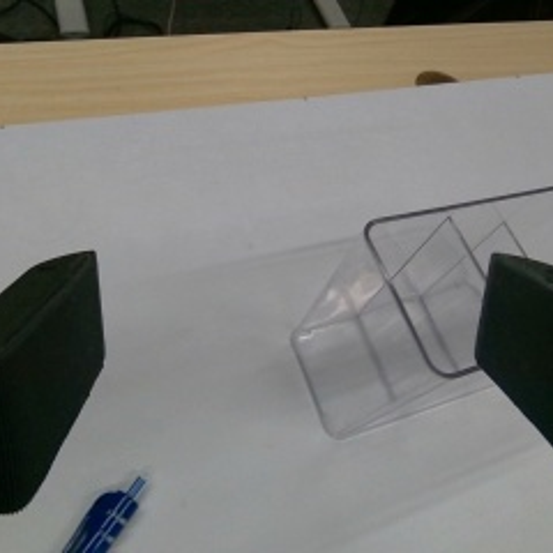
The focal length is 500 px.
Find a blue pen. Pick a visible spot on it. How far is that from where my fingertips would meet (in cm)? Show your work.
Where the fingertips would meet: at (301, 310), depth ≈ 11.4 cm
Blue pen: at (109, 512), depth ≈ 20.1 cm
Ahead = object depth − fingertip depth = 20.1 − 11.4 = 8.7 cm
Right of the fingertips ≈ -7.0 cm
Down from the fingertips ≈ 8.8 cm
Total distance = √(ahead² + right² + down²) = √(8.7² + (-7.0)² + 8.8²) = 14.2 cm
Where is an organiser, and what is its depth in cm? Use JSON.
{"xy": [385, 332], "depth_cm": 17.5}
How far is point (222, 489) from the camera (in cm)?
22.3
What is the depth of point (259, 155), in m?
0.32
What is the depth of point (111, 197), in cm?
28.5
